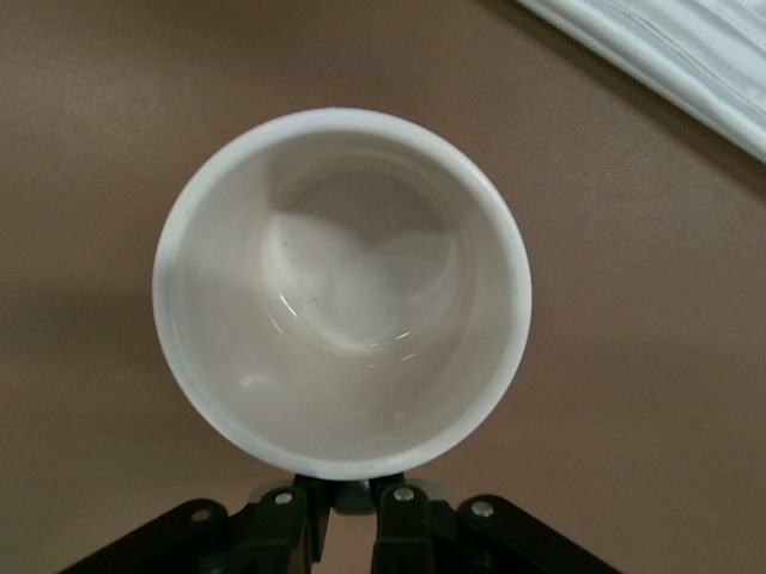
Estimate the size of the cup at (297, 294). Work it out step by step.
True size ≈ 10.3 cm
Opposite edges: (153, 294), (530, 294)
Apparent size = 530 − 153 = 377 px
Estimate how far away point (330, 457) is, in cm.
13.2
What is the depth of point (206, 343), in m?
0.138
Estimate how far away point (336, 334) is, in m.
0.201
